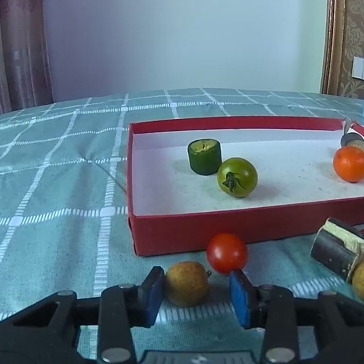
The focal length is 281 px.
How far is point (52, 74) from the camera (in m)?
1.086
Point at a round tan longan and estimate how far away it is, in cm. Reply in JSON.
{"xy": [187, 283], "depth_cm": 14.6}
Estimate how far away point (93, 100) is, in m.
0.572
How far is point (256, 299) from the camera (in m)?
0.101
